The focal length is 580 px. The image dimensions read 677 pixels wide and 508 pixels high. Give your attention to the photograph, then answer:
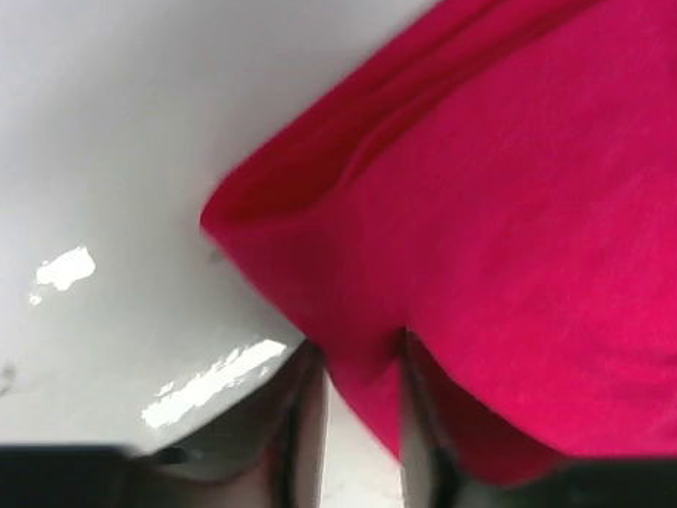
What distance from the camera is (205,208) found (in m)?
0.12

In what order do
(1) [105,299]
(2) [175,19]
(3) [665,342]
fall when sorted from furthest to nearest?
1. (3) [665,342]
2. (1) [105,299]
3. (2) [175,19]

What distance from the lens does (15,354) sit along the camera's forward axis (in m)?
0.12

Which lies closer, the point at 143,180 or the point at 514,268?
the point at 143,180

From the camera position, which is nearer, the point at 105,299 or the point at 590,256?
the point at 105,299

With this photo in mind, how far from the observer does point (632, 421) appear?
0.21 metres

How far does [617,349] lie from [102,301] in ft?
0.52

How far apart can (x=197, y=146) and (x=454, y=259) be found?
0.07 metres

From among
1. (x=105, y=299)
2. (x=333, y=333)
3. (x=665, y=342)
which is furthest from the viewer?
(x=665, y=342)

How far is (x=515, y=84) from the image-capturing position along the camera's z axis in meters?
0.13

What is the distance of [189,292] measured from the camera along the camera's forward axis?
131 mm

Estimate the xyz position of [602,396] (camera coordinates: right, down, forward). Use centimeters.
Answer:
(9.5, 5.1, 20.0)

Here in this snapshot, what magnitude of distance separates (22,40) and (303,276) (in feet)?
0.23

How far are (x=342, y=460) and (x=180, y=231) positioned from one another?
0.323ft

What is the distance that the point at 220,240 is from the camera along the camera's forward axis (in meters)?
0.13

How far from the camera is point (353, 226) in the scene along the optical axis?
13.2cm

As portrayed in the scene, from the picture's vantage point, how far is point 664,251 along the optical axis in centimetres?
17.3

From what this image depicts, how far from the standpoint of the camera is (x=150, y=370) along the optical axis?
13.9 cm

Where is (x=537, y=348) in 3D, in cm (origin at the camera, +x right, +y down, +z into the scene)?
(6.2, 2.9, 17.7)

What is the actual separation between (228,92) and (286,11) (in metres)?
0.02

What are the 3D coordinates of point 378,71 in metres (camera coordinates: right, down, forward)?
(0.008, -0.037, 0.118)

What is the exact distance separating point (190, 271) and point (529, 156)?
0.277ft

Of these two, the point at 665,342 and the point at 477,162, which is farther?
the point at 665,342
